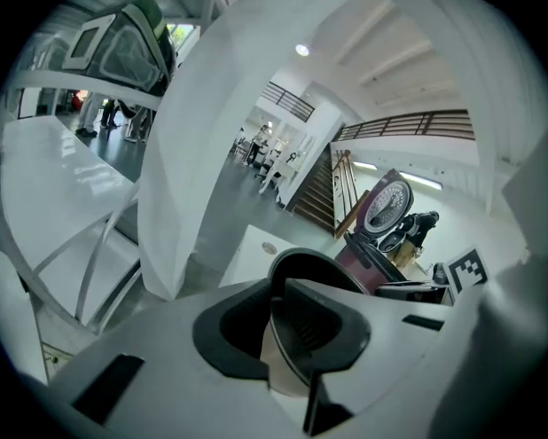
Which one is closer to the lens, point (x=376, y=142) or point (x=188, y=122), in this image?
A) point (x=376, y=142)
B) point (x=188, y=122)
B)
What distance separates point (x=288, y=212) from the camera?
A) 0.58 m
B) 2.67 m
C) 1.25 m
B)
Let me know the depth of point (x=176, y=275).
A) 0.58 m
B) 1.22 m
A)
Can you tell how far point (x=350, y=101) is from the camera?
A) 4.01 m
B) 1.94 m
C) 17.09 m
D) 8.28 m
A)
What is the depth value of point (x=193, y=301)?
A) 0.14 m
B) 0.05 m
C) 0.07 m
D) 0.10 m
C)
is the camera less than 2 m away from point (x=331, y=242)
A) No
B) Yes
A)
